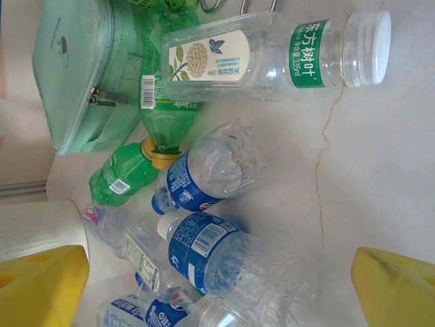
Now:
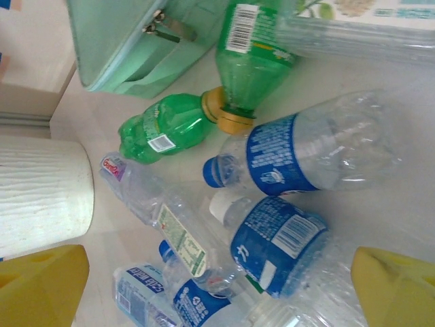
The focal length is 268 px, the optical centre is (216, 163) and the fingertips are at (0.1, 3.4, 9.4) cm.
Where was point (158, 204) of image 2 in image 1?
[123, 236]
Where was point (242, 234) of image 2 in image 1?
[172, 246]
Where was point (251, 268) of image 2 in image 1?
[183, 272]
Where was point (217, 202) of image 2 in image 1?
[161, 225]
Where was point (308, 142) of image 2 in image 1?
[198, 165]
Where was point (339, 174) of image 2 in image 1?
[223, 184]
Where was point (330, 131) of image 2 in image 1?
[210, 153]
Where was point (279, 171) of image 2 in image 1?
[186, 190]
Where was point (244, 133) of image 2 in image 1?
[168, 166]
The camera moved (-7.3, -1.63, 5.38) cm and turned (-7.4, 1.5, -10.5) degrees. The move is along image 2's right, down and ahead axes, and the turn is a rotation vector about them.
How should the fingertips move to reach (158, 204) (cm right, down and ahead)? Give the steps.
In image 1: (123, 236)
Lens distortion: small
With the camera's turn undone = (123, 236) rotated by (7.4, -1.5, 10.5) degrees = (109, 182)
Shift in x = 109 - 158 = -49 px
Pixels from centre = 109 - 216 = -107 px
Depth = (focal length * move right - pixels from centre * move ahead) / shift = (268 * (-7.3) - (-107) * 5.38) / (-49) = (-1956.4 - (-575.66)) / (-49) = -1380.74 / (-49) = 28.2 cm
Right of the camera = (x - centre x) * depth / focal length = (158 - 216) * 28.2 / 268 = -6.1 cm
Down from the camera = (y - centre y) * depth / focal length = (204 - 163) * 28.2 / 268 = 4.3 cm
Offset = (right, down, depth) - fingertips = (-6.1, 4.3, 28.2) - (0.1, 3.4, 9.4) = (-6.2, 0.9, 18.8) cm
Would closing now pinch that exact spot? no
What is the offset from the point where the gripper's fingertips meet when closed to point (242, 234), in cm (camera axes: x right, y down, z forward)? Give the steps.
In image 1: (172, 246)
Lens distortion: small
With the camera's turn undone = (172, 246) rotated by (7.4, -1.5, 10.5) degrees = (155, 200)
Shift in x = 155 - 242 = -87 px
Pixels from centre = 155 - 216 = -61 px
Depth = (focal length * move right - pixels from centre * move ahead) / shift = (268 * (-7.3) - (-61) * 5.38) / (-87) = (-1956.4 - (-328.18)) / (-87) = -1628.22 / (-87) = 18.7 cm
Right of the camera = (x - centre x) * depth / focal length = (242 - 216) * 18.7 / 268 = 1.8 cm
Down from the camera = (y - centre y) * depth / focal length = (234 - 163) * 18.7 / 268 = 5.0 cm
Offset = (right, down, depth) - fingertips = (1.8, 5.0, 18.7) - (0.1, 3.4, 9.4) = (1.7, 1.6, 9.3) cm
Would closing now pinch that exact spot? no
